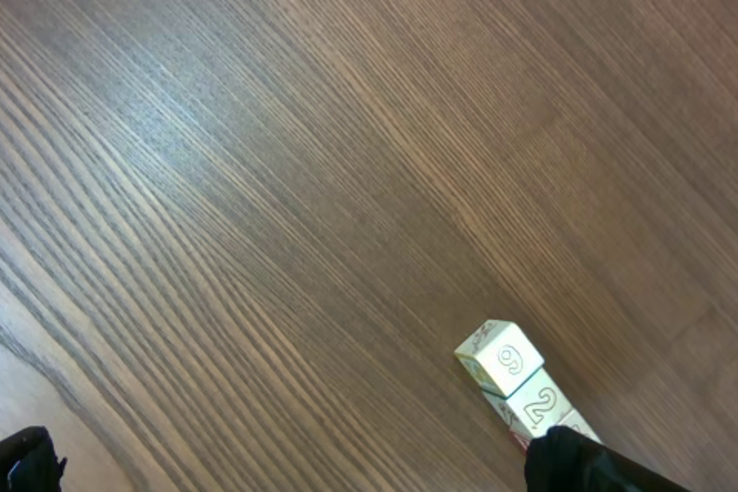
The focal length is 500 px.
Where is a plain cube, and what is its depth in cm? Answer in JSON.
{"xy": [500, 355], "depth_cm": 27.1}
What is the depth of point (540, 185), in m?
0.31
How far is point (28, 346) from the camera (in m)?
0.26
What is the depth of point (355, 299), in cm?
29.0
